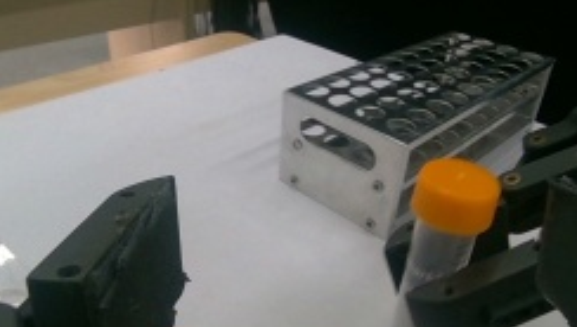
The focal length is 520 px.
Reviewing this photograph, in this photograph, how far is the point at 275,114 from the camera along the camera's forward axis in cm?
49.6

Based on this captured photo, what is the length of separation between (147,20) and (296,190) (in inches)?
63.09

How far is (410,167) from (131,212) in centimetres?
25.2

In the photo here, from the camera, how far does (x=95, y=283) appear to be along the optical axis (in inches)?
2.66

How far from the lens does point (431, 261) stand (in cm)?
13.5

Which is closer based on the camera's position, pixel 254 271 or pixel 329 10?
pixel 254 271

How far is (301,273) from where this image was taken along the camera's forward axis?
0.309 m

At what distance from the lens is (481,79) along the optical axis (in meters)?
0.400

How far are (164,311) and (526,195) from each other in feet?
0.394

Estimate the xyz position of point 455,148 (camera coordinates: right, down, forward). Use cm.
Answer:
(11.8, -1.1, 36.0)

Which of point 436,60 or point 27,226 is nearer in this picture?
point 27,226

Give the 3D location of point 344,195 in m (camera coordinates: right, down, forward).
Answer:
(0.038, 0.022, 0.352)

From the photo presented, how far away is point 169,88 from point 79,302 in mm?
484

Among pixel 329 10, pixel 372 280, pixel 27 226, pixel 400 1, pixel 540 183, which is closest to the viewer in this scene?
pixel 540 183

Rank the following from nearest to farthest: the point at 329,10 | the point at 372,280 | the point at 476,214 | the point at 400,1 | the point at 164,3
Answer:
the point at 476,214
the point at 372,280
the point at 400,1
the point at 329,10
the point at 164,3

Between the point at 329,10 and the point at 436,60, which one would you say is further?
the point at 329,10

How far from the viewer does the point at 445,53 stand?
44.9 centimetres

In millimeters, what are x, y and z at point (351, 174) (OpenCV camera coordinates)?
(42, 7, 340)

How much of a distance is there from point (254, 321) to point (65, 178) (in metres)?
0.196

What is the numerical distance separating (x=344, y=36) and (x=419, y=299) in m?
1.364

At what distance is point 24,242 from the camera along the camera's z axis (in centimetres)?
32.0

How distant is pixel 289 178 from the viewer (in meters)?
0.386

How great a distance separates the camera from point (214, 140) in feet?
1.455
